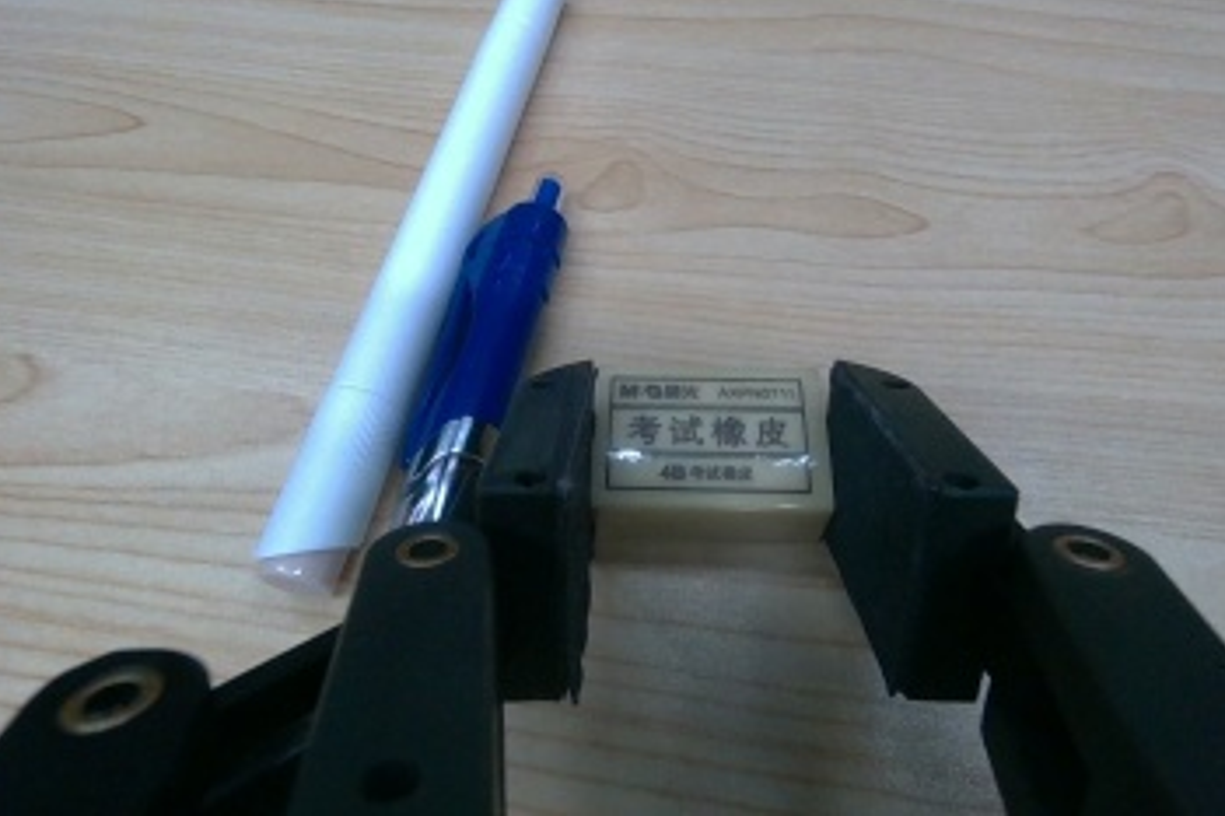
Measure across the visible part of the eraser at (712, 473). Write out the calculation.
Physical span ≈ 2.4 cm
Opposite edges: (712, 369), (712, 558)
Span in the image = 558 - 369 = 189 px
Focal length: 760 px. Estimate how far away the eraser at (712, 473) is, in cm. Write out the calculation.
Depth = focal length × physical span / span in the image = 760 × 2.4 / 189 = 9.7 cm
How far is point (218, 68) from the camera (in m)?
0.172
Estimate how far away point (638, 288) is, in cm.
13.4
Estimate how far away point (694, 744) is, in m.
0.096
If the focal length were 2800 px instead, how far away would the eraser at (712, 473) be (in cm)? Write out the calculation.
Depth = focal length × physical span / span in the image = 2800 × 2.4 / 189 = 35.6 cm
